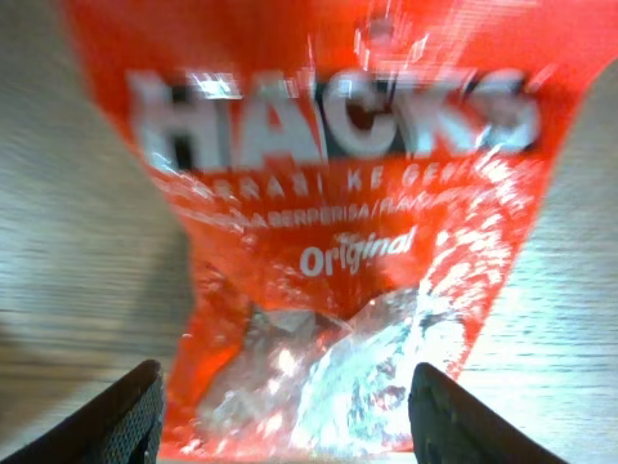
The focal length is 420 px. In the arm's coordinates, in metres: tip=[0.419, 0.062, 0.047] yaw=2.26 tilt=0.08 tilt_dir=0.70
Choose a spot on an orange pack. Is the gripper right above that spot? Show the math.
Orange pack: at (344, 126)
Where the gripper would land: (284, 319)
Gap right in the picture: about 0.014 m
Gap up in the picture: about 0.050 m
Picture right, in the arm's axes = (cos(yaw), sin(yaw)) = (cos(2.26), sin(2.26)) = (-0.636, 0.772)
Picture up, in the arm's axes = (-sin(yaw), cos(yaw)) = (-0.772, -0.636)
Move = gap right * picture right + gap up * picture up = 0.014 * (-0.636, 0.772) + 0.050 * (-0.772, -0.636) = (-0.048, -0.021) m
Goal = tip + move = (0.419, 0.062) + (-0.048, -0.021) = (0.371, 0.041) m
Distance to move = sqrt((-0.048)^2 + (-0.021)^2) = 0.052 m
Lined up (within 0.02 m)? 0.052 >= 0.02, so no
